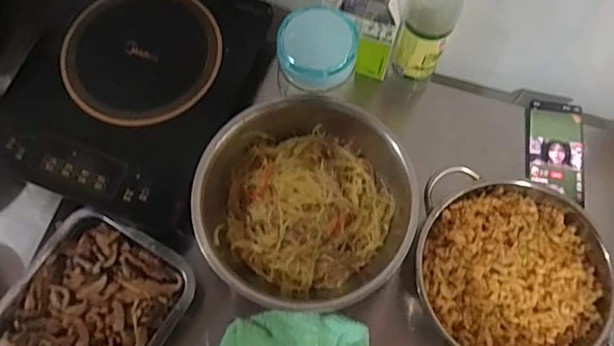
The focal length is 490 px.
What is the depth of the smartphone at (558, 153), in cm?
66.1
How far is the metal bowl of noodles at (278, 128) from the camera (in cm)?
57.2
